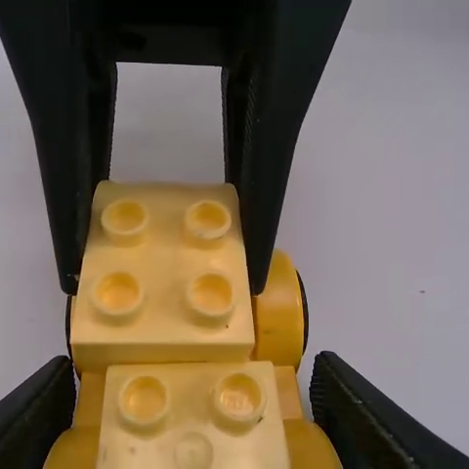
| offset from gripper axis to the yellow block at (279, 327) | 2 centimetres to the right / 1 centimetre up |
